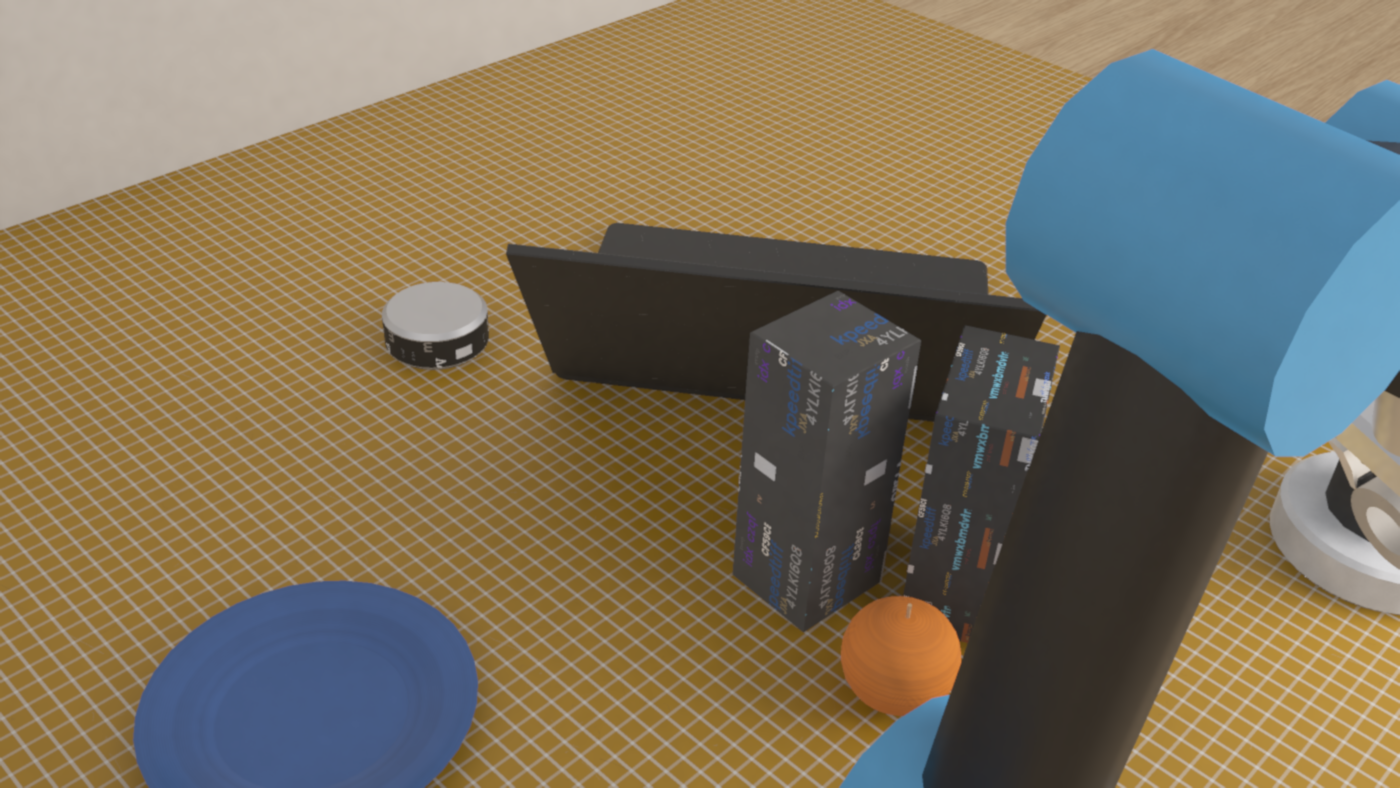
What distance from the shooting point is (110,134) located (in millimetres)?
1297

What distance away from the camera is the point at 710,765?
2.668ft

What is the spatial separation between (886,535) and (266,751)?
0.408 meters

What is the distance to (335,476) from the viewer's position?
1007mm

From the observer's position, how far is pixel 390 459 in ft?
3.360

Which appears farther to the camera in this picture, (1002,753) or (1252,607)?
(1252,607)

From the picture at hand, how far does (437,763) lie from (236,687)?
0.147 meters

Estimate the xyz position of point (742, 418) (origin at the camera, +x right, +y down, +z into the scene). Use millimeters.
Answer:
(33, 19, 1080)

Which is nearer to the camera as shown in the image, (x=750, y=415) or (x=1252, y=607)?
(x=750, y=415)

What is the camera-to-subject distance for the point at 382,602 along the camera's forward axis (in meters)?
0.888

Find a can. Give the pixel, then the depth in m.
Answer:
[435, 325], 1.104 m

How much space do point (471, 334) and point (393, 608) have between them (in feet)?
0.954

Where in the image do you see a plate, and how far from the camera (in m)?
[309,694], 0.839 m

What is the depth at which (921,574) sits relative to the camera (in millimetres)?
877

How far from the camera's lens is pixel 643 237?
1.271 metres

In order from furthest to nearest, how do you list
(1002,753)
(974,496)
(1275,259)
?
(974,496), (1002,753), (1275,259)

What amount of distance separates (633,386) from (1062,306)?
25.21 inches

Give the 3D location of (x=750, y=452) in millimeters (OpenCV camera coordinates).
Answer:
(32, 37, 867)

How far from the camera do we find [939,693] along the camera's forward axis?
0.819 metres
